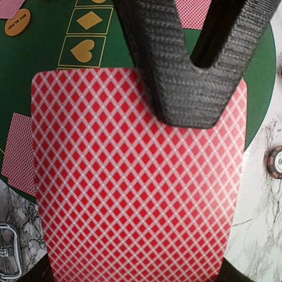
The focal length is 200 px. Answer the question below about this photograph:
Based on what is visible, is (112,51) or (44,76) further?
(112,51)

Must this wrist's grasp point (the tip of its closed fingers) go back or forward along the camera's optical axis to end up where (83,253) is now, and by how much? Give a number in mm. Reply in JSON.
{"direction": "back", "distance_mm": 34}

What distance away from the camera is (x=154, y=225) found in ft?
0.183

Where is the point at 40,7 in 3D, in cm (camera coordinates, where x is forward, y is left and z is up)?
(22.1, 14.4, 19.8)

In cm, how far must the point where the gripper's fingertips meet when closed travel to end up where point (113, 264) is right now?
3.7

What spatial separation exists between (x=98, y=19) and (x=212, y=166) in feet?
0.784

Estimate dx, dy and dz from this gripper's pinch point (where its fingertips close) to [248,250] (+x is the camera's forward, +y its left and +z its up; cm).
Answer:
(11.6, -14.7, -8.7)

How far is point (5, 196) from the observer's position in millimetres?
227

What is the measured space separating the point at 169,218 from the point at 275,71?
245 millimetres

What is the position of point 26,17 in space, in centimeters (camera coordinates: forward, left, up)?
(21.8, 16.5, 18.3)

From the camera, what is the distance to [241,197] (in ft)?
0.684

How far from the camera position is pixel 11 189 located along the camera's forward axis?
22.7 cm

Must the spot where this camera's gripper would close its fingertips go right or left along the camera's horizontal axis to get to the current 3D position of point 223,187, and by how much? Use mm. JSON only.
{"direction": "right", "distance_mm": 28}

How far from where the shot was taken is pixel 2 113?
0.225m

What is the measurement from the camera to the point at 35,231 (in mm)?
225

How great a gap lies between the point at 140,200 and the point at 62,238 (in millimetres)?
30

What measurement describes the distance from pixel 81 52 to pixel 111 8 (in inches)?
2.82

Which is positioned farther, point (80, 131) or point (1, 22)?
point (1, 22)

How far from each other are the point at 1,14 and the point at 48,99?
0.332 meters

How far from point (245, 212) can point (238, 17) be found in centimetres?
23.0

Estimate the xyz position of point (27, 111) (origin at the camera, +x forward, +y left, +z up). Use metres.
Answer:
(0.222, 0.144, 0.039)

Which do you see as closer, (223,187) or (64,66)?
(223,187)

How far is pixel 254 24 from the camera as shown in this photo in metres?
0.039

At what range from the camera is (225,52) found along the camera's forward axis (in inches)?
1.64

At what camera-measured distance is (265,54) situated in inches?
7.97
